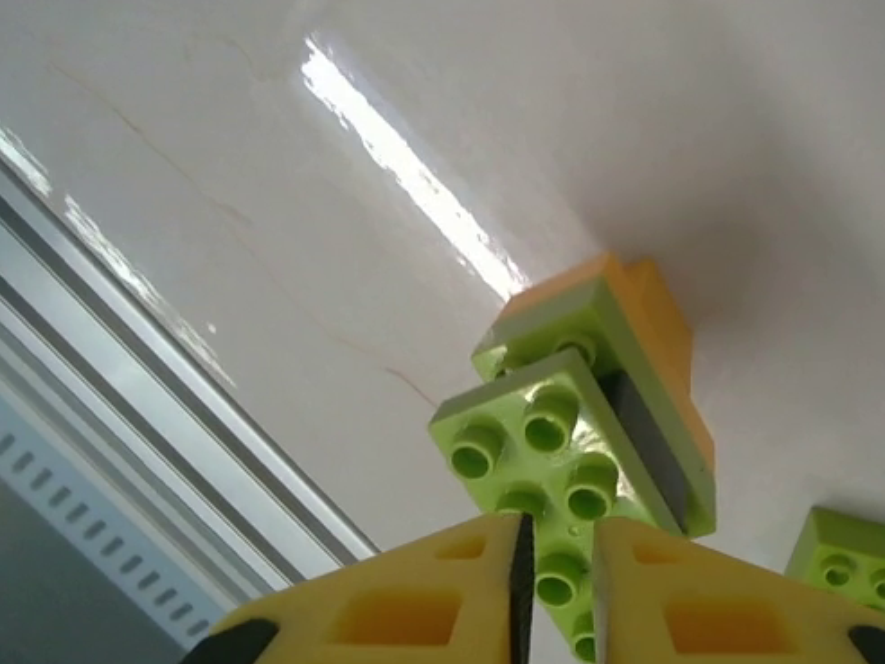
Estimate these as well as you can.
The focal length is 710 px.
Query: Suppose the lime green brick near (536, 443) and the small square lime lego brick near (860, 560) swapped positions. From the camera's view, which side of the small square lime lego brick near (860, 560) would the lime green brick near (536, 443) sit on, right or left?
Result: Right
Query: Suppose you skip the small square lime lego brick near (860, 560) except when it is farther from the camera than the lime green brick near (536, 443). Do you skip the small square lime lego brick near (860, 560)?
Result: No
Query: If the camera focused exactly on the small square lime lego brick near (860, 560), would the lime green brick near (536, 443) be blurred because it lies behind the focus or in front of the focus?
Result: In front of the focus
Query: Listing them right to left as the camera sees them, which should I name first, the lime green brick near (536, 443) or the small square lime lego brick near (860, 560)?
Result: The small square lime lego brick
